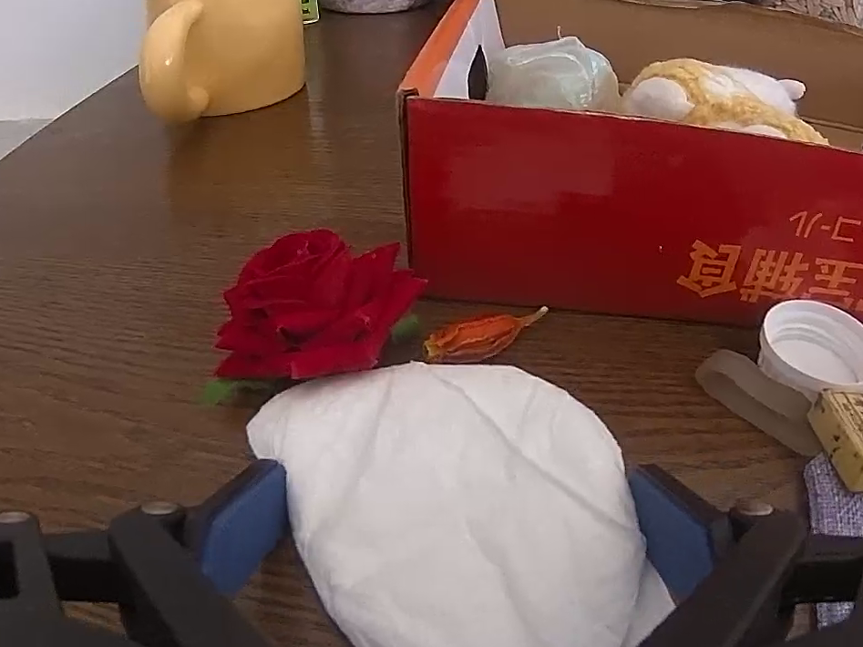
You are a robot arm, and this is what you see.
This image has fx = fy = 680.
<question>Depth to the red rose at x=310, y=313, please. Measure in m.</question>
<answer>approximately 0.175 m</answer>
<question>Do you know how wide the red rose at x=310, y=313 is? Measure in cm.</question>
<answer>approximately 5.3 cm</answer>
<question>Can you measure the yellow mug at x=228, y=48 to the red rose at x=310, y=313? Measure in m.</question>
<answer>approximately 0.234 m</answer>
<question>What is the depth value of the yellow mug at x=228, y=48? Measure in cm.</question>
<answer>approximately 33.8 cm</answer>
